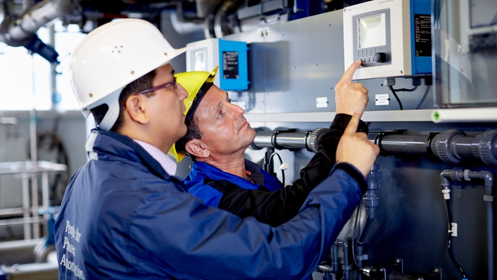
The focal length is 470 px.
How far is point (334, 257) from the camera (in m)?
1.832
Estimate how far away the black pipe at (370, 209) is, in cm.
162.5
